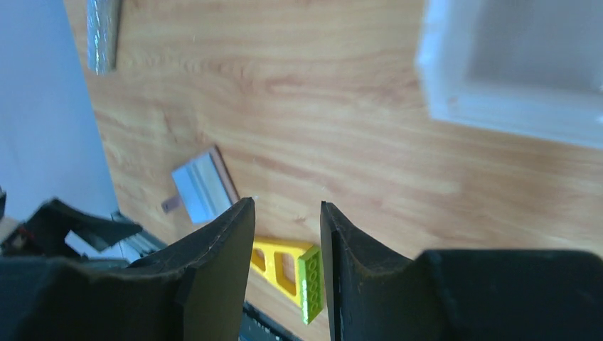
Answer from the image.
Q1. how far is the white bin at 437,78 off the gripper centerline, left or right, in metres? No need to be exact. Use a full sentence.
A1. The TCP must translate sideways to align with the white bin at 437,78, by 0.08 metres to the right.

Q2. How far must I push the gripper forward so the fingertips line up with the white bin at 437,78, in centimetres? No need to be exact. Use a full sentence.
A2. The forward distance from the fingertips along the gripper's pointing direction to the white bin at 437,78 is 6 centimetres.

